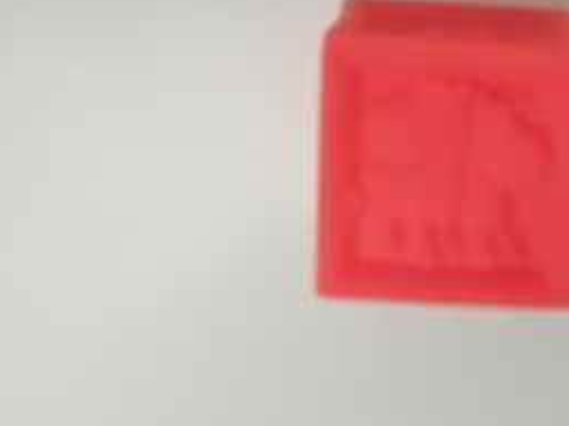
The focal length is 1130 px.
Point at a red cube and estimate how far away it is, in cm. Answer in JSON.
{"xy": [458, 108], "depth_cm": 22.0}
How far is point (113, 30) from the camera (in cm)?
26.6
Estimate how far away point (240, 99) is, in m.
0.271
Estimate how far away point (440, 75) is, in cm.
21.8
